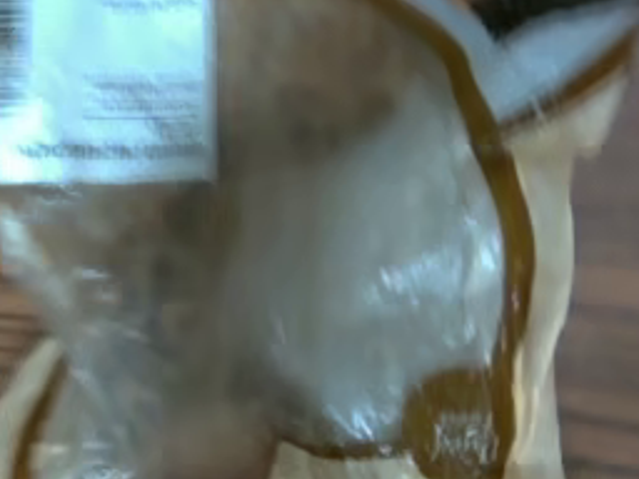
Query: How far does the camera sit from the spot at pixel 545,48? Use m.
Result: ~0.157 meters
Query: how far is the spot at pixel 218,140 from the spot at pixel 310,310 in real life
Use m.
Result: ~0.040 meters
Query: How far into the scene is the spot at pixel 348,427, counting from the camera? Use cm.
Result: ~16.2 centimeters
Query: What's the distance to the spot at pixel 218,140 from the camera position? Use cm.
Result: ~13.8 centimeters
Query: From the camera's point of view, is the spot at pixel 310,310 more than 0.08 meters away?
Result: Yes
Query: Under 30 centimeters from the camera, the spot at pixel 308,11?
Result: Yes
